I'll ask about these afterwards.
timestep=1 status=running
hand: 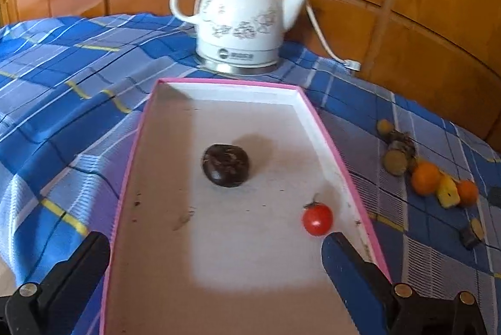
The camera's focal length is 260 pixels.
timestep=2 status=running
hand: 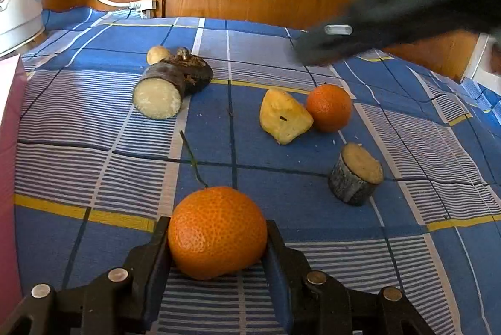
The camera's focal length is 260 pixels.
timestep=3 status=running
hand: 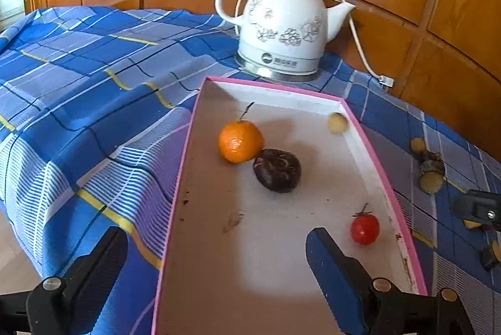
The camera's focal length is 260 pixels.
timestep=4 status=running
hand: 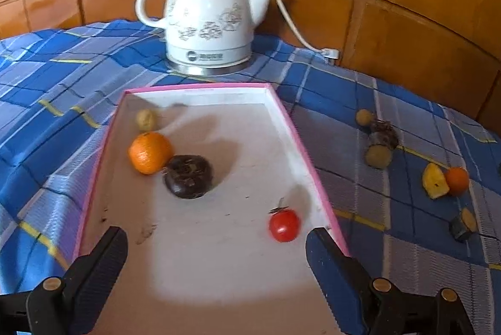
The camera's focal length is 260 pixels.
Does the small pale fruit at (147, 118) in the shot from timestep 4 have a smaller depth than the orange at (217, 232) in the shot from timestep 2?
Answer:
no
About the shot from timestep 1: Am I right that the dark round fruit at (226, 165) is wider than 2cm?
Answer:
yes
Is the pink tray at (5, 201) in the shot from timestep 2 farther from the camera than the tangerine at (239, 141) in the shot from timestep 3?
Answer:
no
